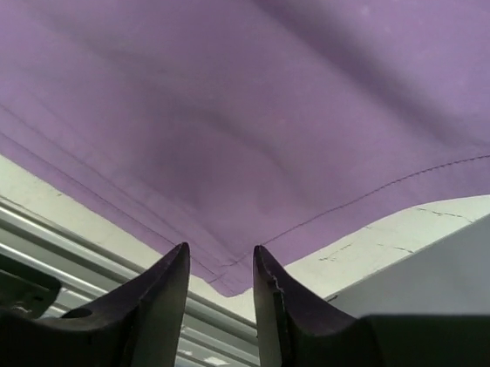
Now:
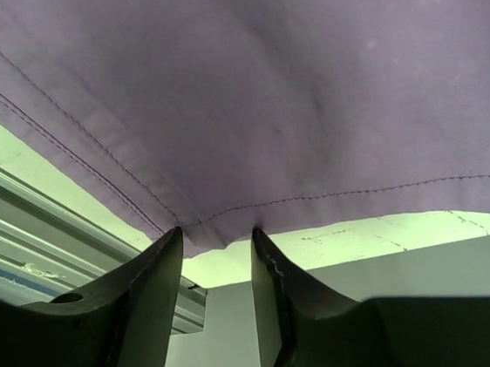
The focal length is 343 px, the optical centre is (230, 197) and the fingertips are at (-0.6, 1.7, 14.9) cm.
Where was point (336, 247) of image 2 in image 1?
[351, 261]
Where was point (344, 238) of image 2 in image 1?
[353, 252]
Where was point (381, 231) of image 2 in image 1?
[379, 239]
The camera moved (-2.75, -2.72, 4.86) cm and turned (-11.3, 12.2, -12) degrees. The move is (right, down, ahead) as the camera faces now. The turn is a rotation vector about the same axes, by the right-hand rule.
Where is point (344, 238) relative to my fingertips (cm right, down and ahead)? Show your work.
In image 1: (353, 252)
Lens distortion: small
Corrected for the turn = (353, 252) rotated by (11.3, -12.2, 12) degrees = (268, 199)
Parallax in x = 268 - 344 = -76 px
Pixels from centre = 268 - 230 = 38 px
Depth = (focal length * move right - pixels from centre * move ahead) / parallax = (343 * (-2.75) - 38 * 4.86) / (-76) = (-943.25 - 184.68) / (-76) = -1127.93 / (-76) = 14.8 cm
Right of the camera = (x - centre x) * depth / focal length = (344 - 230) * 14.8 / 343 = 4.9 cm
Down from the camera = (y - centre y) * depth / focal length = (238 - 197) * 14.8 / 343 = 1.8 cm
From the fingertips = (right, down, depth) - fingertips = (4.9, 1.8, 14.8) - (-0.6, 1.7, 14.9) = (5.5, 0.1, -0.1) cm
Between the fingers? no
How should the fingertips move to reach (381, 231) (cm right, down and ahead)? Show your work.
In image 1: (379, 239)
Lens distortion: small
Corrected for the turn = (379, 239) rotated by (11.3, -12.2, 12) degrees = (293, 191)
Parallax in x = 293 - 381 = -88 px
Pixels from centre = 293 - 230 = 63 px
Depth = (focal length * move right - pixels from centre * move ahead) / parallax = (343 * (-2.75) - 63 * 4.86) / (-88) = (-943.25 - 306.18) / (-88) = -1249.43 / (-88) = 14.2 cm
Right of the camera = (x - centre x) * depth / focal length = (381 - 230) * 14.2 / 343 = 6.3 cm
Down from the camera = (y - centre y) * depth / focal length = (231 - 197) * 14.2 / 343 = 1.4 cm
From the fingertips = (right, down, depth) - fingertips = (6.3, 1.4, 14.2) - (-0.6, 1.7, 14.9) = (6.9, -0.3, -0.7) cm
Between the fingers? no
